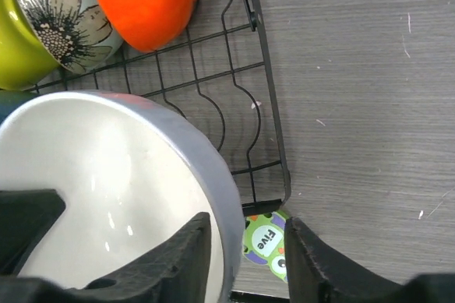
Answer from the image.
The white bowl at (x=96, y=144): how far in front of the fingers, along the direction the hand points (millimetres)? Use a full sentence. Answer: Only counting the approach direction, the white bowl at (x=96, y=144) is forward of the fingertip plane by 33 millimeters.
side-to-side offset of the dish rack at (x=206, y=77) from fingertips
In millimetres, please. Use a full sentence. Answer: Laterally, the dish rack lies away from the gripper tips by 43 millimeters left.
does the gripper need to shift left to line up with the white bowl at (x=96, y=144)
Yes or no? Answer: Yes
